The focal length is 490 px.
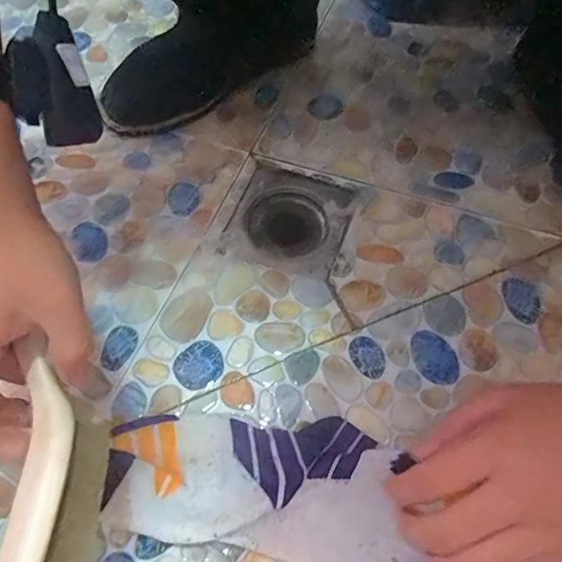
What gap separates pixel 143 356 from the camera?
0.369 meters

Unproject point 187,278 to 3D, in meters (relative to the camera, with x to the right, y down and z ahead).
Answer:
(-0.077, -0.002, 0.404)

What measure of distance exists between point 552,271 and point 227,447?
29.7 centimetres

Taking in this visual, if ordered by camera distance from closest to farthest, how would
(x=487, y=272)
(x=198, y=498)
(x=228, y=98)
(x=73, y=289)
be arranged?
(x=73, y=289), (x=198, y=498), (x=487, y=272), (x=228, y=98)

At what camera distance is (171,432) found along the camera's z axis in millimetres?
333

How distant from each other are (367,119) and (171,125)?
7.70 inches

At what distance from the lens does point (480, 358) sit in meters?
0.369

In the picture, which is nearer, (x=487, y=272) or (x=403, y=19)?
(x=487, y=272)

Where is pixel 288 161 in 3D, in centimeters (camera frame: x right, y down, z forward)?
(0.7, -11.5, 47.1)

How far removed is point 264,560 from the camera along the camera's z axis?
300mm

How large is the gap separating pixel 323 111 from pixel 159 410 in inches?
13.15

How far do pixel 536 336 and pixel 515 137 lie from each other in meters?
0.212

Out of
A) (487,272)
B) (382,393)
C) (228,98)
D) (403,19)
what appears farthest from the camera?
(403,19)

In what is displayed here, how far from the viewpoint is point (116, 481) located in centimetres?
31.1

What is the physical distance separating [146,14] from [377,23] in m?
0.276

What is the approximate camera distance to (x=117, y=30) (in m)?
0.566

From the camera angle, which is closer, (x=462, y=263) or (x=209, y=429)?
(x=209, y=429)

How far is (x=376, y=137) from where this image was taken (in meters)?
0.481

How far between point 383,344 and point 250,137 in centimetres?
25.0

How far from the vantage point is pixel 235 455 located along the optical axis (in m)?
0.324

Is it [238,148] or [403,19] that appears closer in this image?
[238,148]

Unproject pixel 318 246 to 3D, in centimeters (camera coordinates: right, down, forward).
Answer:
(3.3, -3.0, 42.4)

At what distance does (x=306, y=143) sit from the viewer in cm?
48.2
